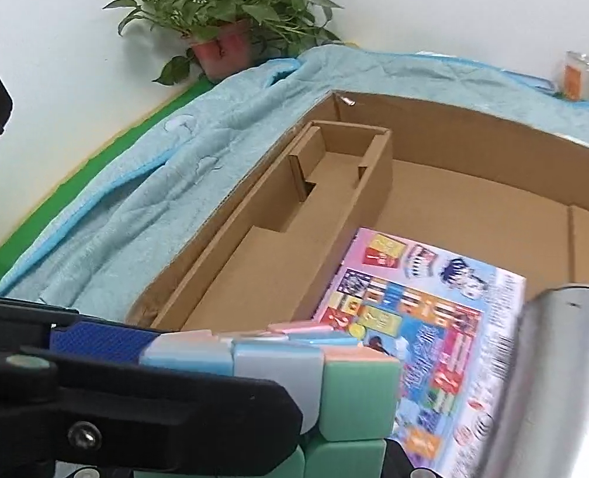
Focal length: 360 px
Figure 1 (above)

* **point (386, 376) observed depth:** 7.2 centimeters
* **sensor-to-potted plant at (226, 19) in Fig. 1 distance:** 66.7 centimeters
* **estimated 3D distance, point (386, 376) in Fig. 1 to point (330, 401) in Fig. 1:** 1.3 centimeters
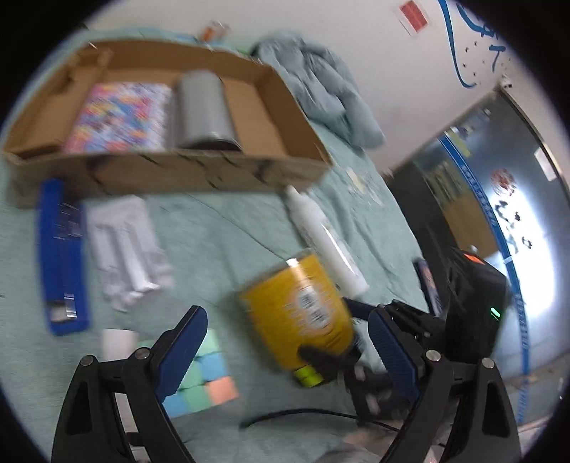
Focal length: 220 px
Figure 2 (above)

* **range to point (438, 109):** 132.1 centimeters
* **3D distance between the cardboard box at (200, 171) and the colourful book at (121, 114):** 14.5 centimeters
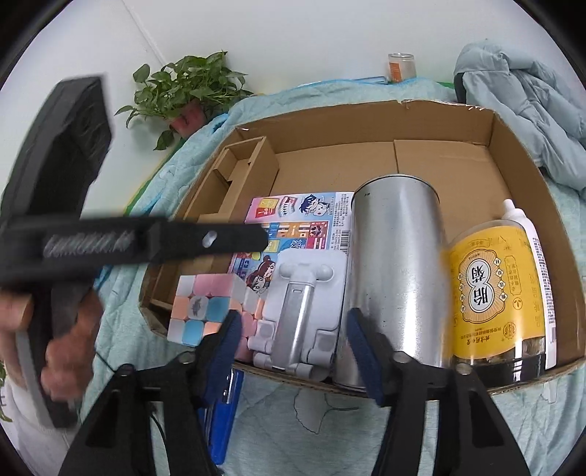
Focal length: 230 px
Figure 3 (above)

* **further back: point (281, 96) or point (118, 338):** point (281, 96)
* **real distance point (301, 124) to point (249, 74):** 59.7 centimeters
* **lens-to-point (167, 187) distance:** 39.4 centimeters
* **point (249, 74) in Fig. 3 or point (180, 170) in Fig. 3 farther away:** point (249, 74) in Fig. 3
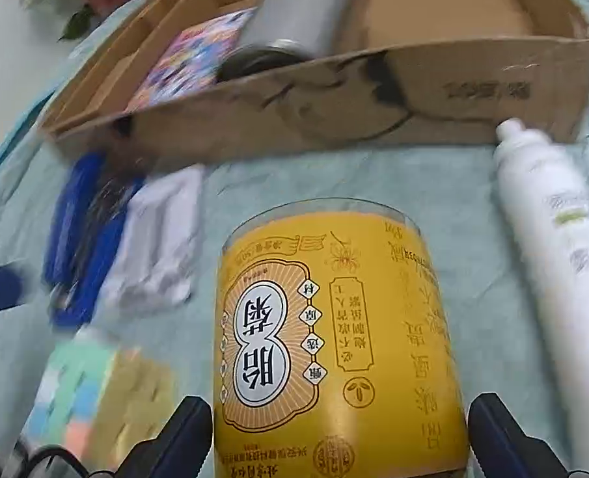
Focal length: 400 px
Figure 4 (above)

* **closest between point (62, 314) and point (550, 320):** point (550, 320)
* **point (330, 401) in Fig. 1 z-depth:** 6.9 centimeters
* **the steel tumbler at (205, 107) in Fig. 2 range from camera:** 20.6 centimeters
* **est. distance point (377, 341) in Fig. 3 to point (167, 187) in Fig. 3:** 45.7 centimeters
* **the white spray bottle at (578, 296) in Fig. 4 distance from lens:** 12.0 centimeters
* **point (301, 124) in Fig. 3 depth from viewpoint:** 26.2 centimeters
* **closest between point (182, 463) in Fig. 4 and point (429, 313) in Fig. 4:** point (182, 463) in Fig. 4
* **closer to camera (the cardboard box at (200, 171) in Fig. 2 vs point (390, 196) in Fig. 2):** the cardboard box at (200, 171) in Fig. 2
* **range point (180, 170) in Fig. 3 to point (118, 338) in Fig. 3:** 35.0 centimeters
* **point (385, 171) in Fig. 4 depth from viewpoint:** 22.1 centimeters
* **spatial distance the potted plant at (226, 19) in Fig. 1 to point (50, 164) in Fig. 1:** 49.6 centimeters
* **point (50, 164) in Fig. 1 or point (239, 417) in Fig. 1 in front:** point (239, 417) in Fig. 1
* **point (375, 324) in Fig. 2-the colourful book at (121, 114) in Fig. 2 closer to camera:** point (375, 324) in Fig. 2
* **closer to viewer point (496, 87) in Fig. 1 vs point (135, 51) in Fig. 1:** point (496, 87) in Fig. 1
